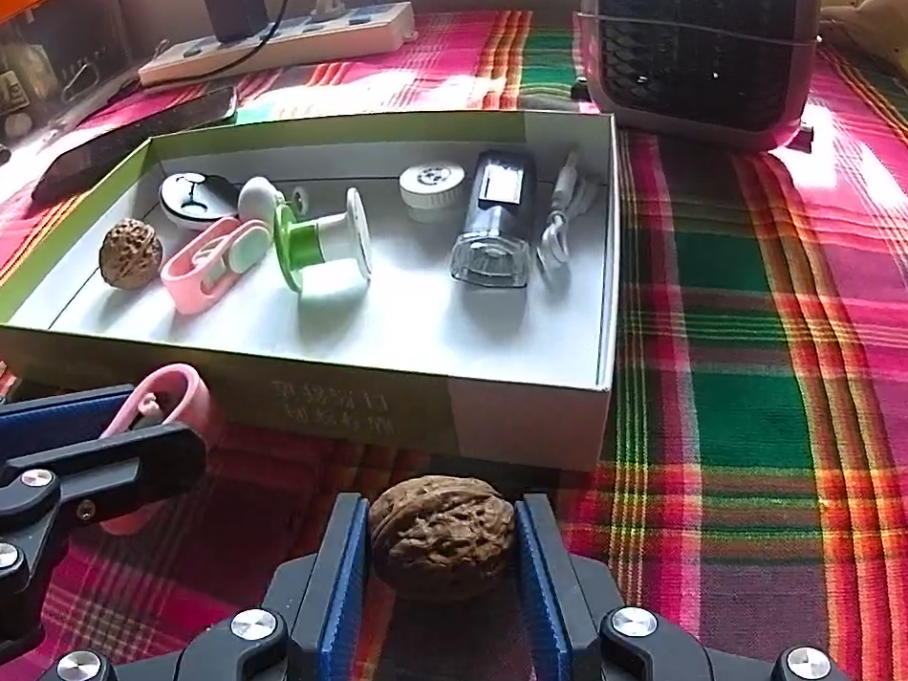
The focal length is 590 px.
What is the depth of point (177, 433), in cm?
13.3
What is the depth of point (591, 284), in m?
0.201
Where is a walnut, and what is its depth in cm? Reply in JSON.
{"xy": [442, 536], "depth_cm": 10.5}
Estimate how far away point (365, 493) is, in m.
0.160
